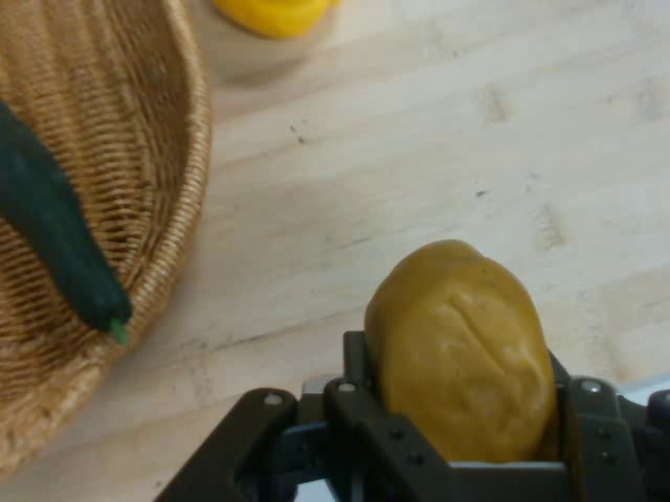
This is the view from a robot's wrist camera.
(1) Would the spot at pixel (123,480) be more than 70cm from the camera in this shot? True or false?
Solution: False.
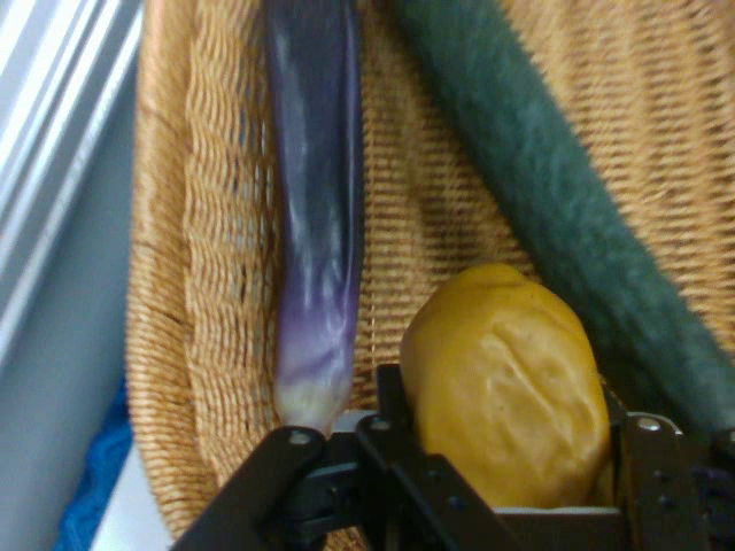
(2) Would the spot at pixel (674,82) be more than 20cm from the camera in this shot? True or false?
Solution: True.
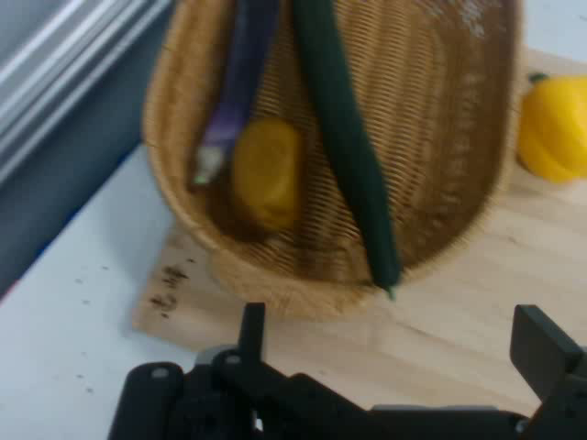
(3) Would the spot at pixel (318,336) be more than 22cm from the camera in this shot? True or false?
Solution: True.
